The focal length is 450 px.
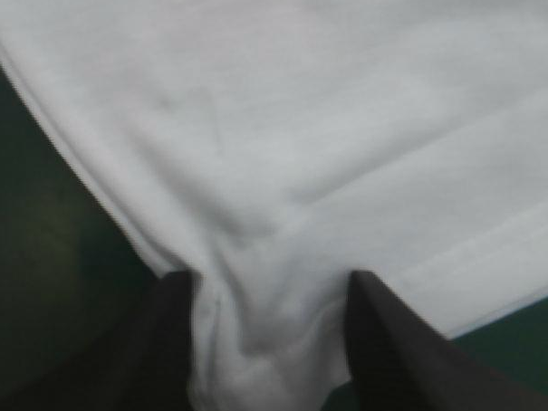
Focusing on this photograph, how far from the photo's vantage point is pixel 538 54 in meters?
0.110

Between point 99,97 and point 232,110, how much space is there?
0.032 meters

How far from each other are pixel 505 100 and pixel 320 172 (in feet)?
0.164

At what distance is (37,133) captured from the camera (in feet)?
0.351

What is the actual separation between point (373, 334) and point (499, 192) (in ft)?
0.172

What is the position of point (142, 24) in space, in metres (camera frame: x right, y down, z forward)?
(-0.031, -0.043, 0.104)

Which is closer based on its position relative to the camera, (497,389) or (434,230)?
(497,389)

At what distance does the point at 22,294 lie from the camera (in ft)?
0.378

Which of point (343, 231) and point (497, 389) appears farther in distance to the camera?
point (343, 231)

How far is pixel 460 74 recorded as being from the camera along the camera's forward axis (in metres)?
0.110

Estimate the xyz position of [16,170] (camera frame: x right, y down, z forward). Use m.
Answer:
(-0.062, -0.009, 0.108)

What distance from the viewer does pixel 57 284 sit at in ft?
0.378

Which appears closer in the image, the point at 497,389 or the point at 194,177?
the point at 497,389

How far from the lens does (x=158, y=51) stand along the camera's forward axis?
0.105 metres

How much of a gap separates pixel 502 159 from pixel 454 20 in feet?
0.120

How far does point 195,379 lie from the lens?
0.394ft

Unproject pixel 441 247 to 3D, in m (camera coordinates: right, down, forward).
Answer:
(0.044, 0.011, 0.120)

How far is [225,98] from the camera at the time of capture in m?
0.108

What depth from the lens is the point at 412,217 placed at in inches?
4.60

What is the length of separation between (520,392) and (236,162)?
0.237ft

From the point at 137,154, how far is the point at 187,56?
0.027m
